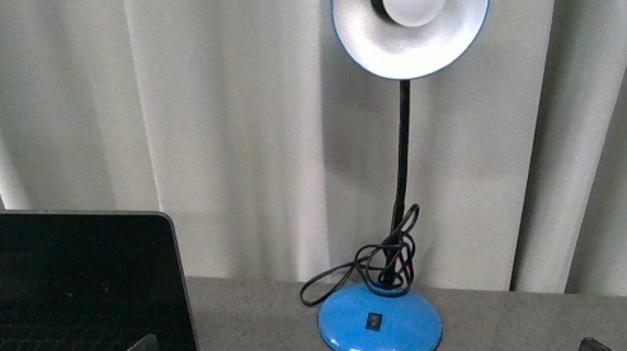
(1) To set a block down between the blue desk lamp at pixel (382, 326) and the laptop at pixel (38, 346) in the image, which side of the blue desk lamp at pixel (382, 326) should it go on, right or left?
Solution: left
(2) Which side of the laptop at pixel (38, 346) needs a block so the blue desk lamp at pixel (382, 326) can't slide sideways into it, right or left, from the camera's view?
Solution: right
